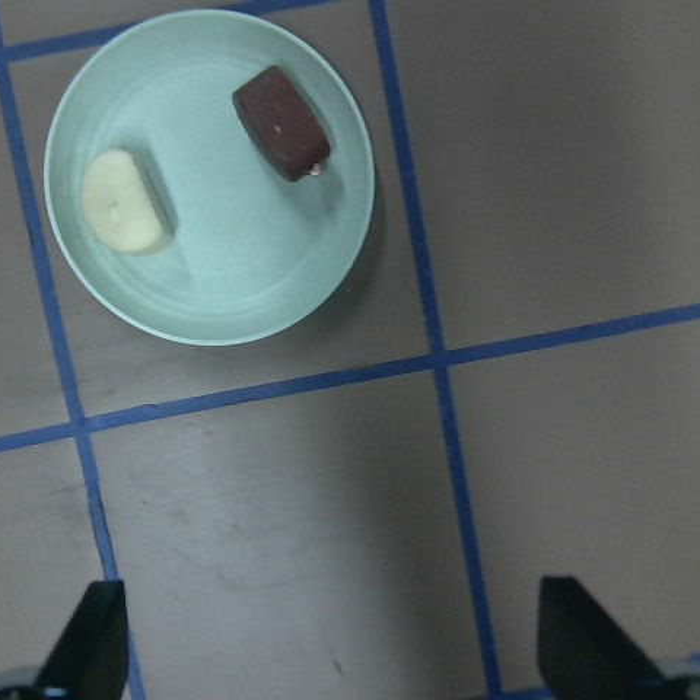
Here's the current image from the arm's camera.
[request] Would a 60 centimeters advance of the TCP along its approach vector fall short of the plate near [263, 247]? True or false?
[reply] false
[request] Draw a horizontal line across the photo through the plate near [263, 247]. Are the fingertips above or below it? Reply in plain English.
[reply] The fingertips appear below the plate near [263, 247] in the photo.
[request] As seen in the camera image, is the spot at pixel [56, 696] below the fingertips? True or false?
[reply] True.
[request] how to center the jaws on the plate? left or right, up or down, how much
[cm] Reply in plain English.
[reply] About 2.0 centimeters to the left and 9.6 centimeters up.
